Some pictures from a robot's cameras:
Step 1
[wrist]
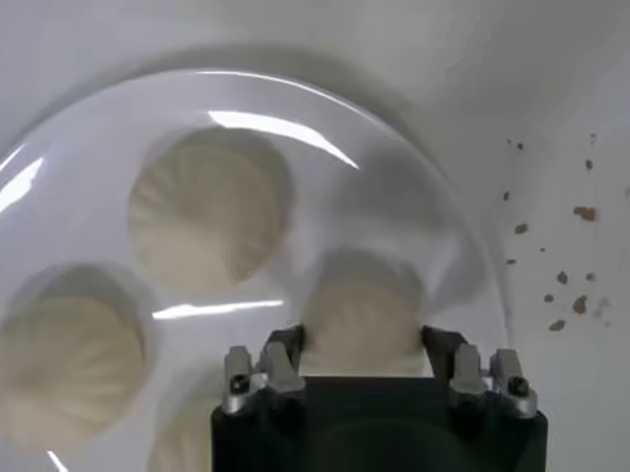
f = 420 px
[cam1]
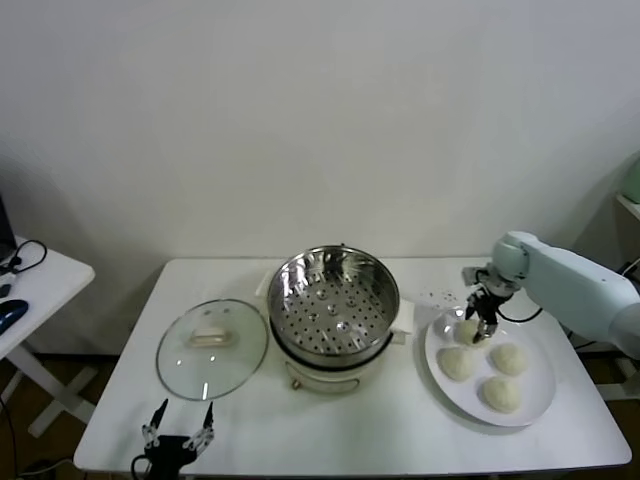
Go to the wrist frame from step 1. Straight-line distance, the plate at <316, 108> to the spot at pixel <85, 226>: 0.146m.
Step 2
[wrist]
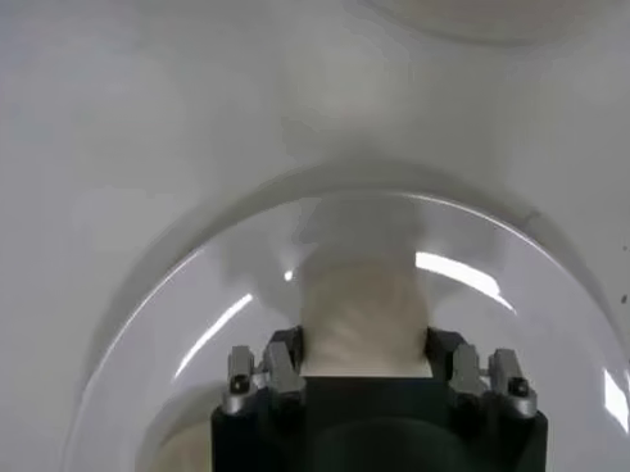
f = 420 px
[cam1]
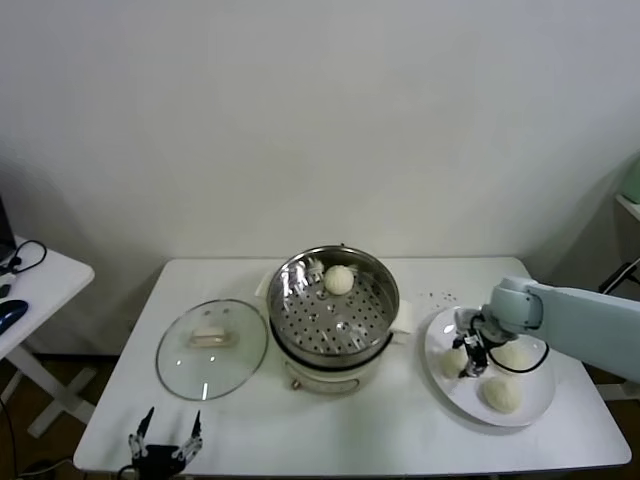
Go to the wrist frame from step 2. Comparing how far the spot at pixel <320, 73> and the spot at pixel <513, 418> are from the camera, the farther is the spot at pixel <320, 73>.
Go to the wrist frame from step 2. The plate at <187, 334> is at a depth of 0.225m.
